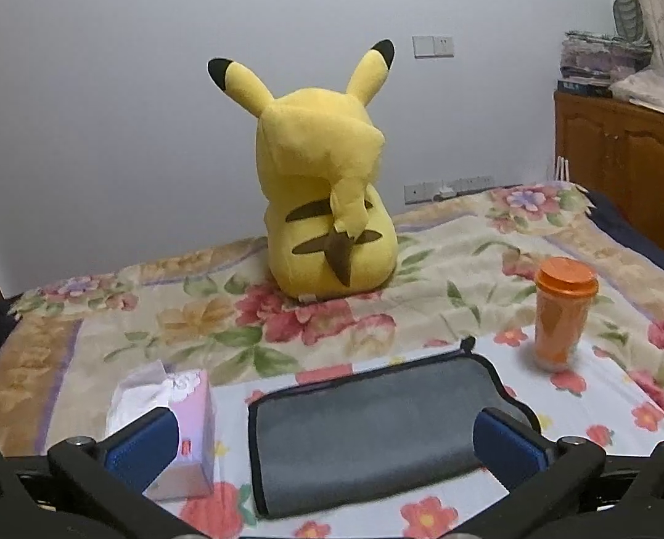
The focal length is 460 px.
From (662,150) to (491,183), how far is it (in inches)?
32.14

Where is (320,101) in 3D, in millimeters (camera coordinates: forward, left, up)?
(735, 19, 283)

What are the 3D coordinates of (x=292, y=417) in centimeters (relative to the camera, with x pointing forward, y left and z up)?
(50.9, 4.6, -17.1)

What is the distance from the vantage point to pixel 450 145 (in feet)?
6.050

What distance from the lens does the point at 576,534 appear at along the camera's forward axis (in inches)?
2.14

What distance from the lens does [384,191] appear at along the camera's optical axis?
1.876 meters

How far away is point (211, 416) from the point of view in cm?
51.1

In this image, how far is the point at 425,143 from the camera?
1821mm

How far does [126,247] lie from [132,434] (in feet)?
5.924

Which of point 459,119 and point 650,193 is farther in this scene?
point 459,119

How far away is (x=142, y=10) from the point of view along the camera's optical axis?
1381 millimetres

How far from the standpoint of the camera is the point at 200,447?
417 mm

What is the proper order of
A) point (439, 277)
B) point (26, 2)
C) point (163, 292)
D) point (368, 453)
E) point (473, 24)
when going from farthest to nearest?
point (473, 24)
point (26, 2)
point (163, 292)
point (439, 277)
point (368, 453)

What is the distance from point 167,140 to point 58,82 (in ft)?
1.686

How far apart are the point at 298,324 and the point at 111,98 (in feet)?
4.259

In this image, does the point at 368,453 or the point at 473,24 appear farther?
the point at 473,24

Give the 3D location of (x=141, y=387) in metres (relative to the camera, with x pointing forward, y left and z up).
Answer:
(0.479, 0.218, -0.131)

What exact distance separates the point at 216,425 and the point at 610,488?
50.2cm

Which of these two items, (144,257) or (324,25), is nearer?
(324,25)

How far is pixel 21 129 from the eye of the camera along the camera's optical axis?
4.705ft

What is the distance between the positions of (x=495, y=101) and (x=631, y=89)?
1.989 feet

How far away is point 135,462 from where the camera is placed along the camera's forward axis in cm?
10.8

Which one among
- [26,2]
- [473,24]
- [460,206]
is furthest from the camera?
[473,24]
